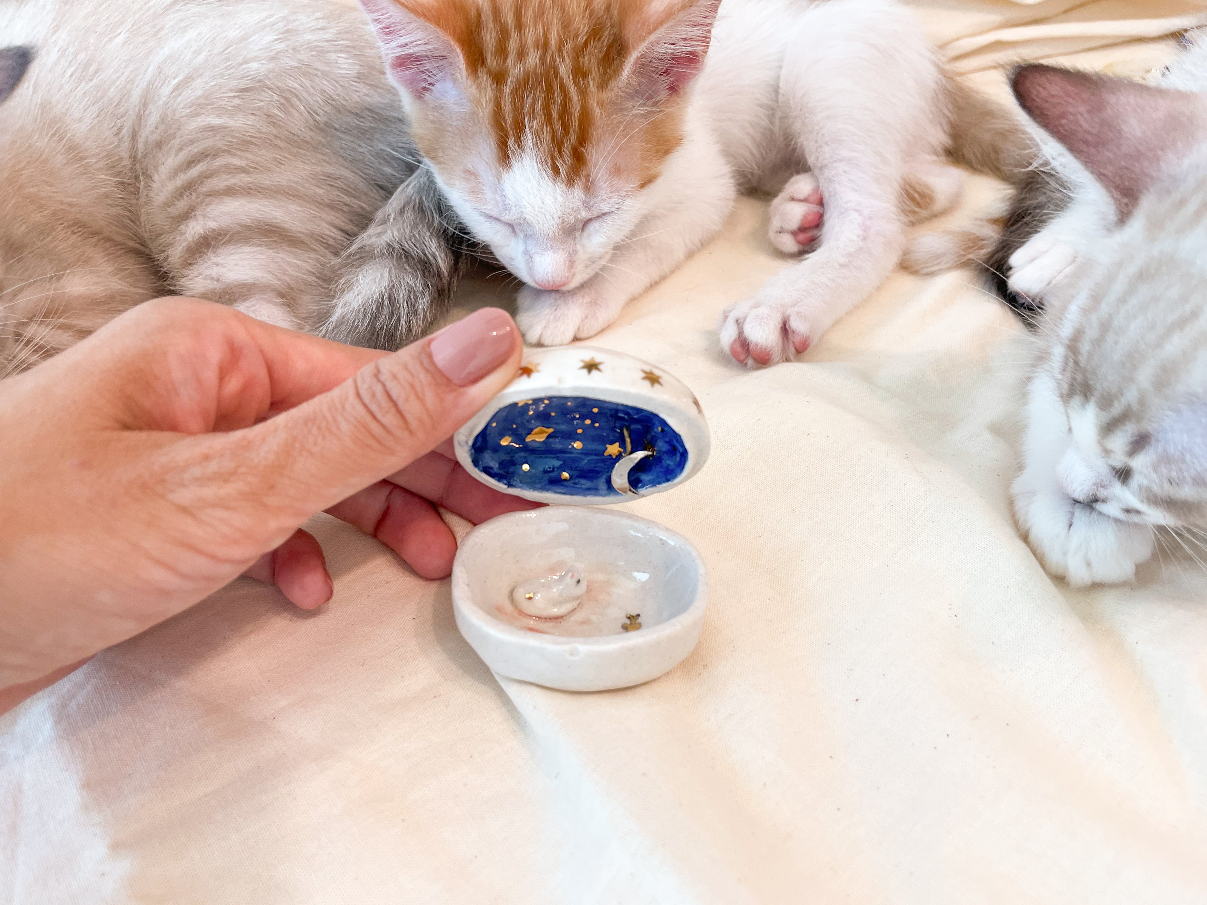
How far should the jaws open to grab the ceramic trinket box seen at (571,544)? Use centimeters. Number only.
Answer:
4.1
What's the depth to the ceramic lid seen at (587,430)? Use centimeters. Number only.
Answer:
19.4
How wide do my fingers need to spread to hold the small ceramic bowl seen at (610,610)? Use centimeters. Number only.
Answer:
4.8
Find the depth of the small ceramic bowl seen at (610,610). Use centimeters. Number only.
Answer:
20.3
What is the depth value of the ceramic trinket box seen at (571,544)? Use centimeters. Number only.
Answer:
21.0
